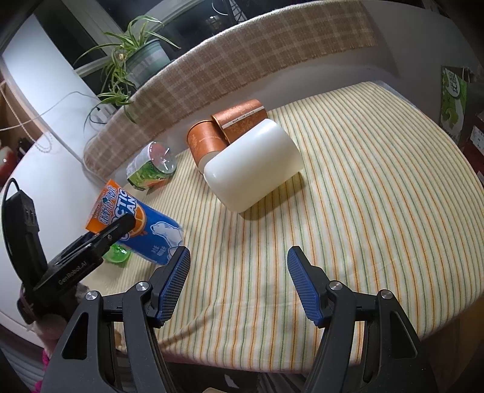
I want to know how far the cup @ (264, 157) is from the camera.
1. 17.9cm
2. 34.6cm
1
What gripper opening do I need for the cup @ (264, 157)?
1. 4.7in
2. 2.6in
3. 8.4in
2
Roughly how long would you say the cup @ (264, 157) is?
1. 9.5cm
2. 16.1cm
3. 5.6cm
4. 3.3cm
1
